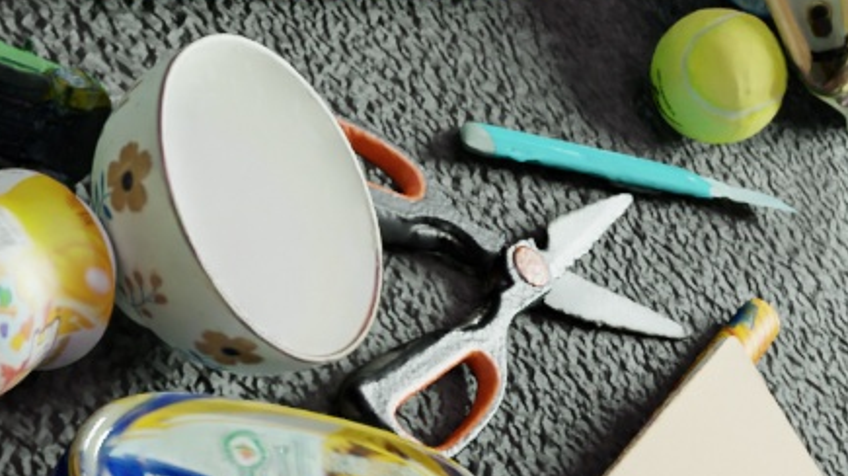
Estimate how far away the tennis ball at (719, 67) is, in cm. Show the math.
Opposite edges: (649, 76), (787, 76)
True size across the view: about 6.6 cm
Size in pixels = 787 - 649 = 138 px
Focal length: about 1790 px
Depth = focal length * true size / size in pixels = 1790 * 6.6 / 138 = 85.6 cm
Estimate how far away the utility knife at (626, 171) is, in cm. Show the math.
Opposite edges: (457, 134), (790, 207)
True size across the view: about 15.5 cm
Size in pixels = sqrt((790 - 457)^2 + (207 - 134)^2) = 341 px
Depth = focal length * true size / size in pixels = 1790 * 15.5 / 341 = 81.4 cm
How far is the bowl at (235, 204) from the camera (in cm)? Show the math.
Opposite edges: (235, 34), (235, 369)
True size across the view: about 11.1 cm
Size in pixels = 369 - 34 = 335 px
Depth = focal length * true size / size in pixels = 1790 * 11.1 / 335 = 59.3 cm
